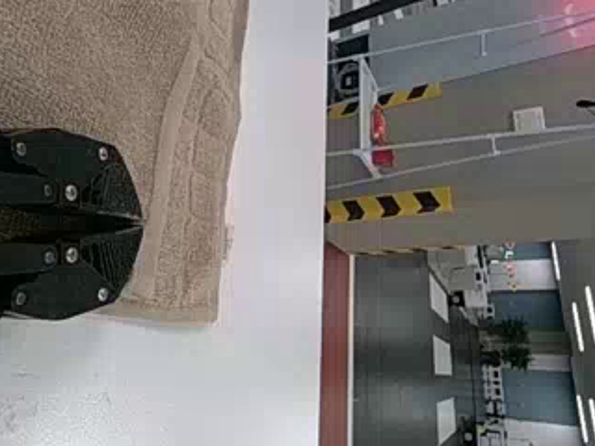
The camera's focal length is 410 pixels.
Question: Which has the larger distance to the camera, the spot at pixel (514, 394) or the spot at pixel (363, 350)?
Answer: The spot at pixel (514, 394)

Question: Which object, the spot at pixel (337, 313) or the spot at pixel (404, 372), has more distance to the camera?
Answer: The spot at pixel (404, 372)

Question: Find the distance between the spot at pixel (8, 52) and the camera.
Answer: 0.16 metres

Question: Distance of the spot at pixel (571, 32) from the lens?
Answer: 1.91 metres

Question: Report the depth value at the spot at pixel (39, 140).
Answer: 0.14 metres

